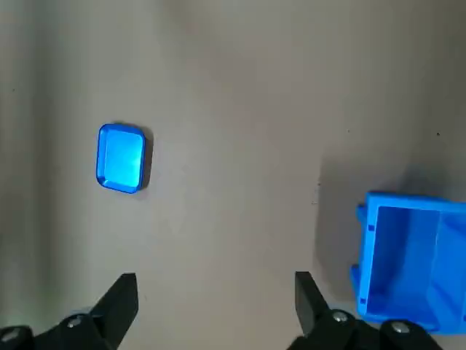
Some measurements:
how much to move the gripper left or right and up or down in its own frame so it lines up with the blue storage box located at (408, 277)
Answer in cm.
24.3 centimeters right, then 10.6 centimeters down.
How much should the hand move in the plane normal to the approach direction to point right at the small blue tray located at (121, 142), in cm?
17.7 centimeters left, then 7.4 centimeters up.
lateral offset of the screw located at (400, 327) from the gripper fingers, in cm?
6.2 centimeters right.
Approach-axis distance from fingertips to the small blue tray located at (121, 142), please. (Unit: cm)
31.7 centimeters.
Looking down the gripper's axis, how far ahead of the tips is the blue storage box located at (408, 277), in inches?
8.3 inches.
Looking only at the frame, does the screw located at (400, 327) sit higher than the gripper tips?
No.
